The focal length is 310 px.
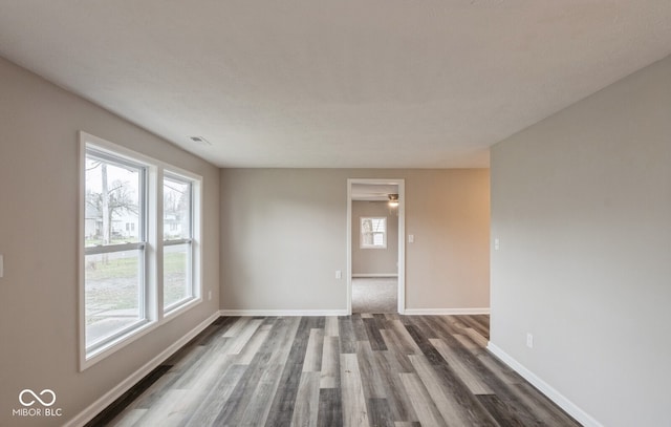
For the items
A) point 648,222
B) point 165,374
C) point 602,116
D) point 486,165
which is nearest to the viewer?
point 648,222

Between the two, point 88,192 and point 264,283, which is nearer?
point 88,192

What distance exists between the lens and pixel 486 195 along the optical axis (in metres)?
4.97

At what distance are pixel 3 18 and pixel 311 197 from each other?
381 centimetres

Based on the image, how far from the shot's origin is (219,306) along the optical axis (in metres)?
4.89

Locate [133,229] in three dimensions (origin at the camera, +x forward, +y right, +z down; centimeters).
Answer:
(295, -192, 15)

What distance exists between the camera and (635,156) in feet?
6.08

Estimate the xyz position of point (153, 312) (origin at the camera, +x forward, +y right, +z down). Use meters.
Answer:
(3.11, -1.83, 0.99)

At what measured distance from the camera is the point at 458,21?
53.7 inches

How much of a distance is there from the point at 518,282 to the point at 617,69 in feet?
6.48

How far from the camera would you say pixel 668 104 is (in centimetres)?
167

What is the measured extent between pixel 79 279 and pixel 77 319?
0.27 m

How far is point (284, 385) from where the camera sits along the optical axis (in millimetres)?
2752

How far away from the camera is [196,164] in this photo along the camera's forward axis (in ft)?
13.5

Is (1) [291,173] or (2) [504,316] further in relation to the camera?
(1) [291,173]

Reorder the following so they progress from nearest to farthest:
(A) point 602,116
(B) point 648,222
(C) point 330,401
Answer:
(B) point 648,222, (A) point 602,116, (C) point 330,401

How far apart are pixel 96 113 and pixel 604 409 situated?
414cm

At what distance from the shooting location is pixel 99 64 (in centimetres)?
173

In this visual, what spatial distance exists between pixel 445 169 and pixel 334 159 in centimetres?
189

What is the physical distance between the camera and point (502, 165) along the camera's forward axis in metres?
3.36

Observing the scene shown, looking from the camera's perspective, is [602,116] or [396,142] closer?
[602,116]

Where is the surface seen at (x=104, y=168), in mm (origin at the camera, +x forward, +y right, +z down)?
(2559, -1909, -372)

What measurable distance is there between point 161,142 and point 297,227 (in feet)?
7.52
